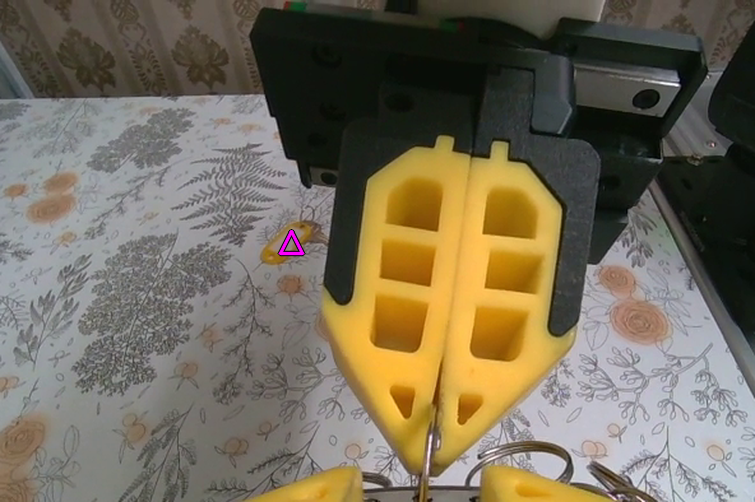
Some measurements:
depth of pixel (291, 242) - 399 millimeters.
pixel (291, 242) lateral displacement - Left 100 millimeters.
